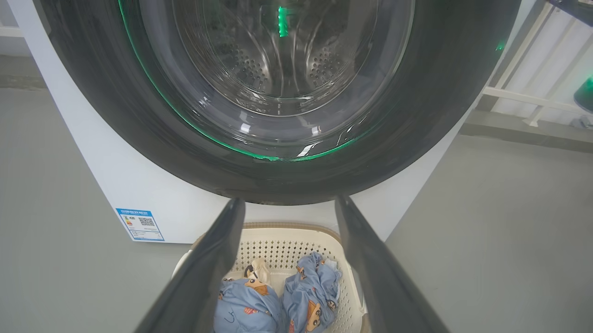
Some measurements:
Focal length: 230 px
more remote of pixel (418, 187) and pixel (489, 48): pixel (418, 187)
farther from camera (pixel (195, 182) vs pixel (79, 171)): pixel (79, 171)
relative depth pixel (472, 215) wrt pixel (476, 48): 18.7 in
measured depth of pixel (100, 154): 13.6 in
